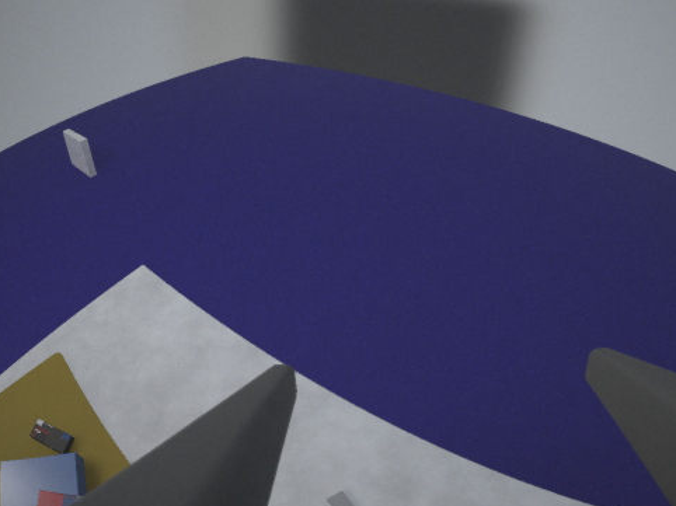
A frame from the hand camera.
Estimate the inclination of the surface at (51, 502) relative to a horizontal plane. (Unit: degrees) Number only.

1

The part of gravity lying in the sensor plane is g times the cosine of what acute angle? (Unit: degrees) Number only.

40

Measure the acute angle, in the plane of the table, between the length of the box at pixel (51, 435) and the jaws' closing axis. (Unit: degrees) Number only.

5

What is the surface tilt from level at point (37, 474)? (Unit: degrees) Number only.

0

